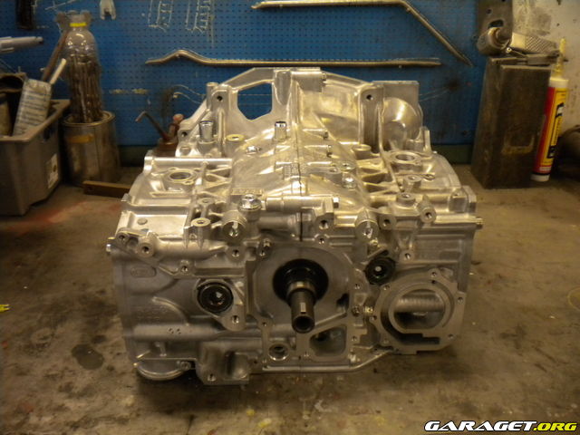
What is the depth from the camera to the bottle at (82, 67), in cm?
122.1
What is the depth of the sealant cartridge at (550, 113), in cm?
128.1
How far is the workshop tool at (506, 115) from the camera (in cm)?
127.6
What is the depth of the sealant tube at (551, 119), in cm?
128.1
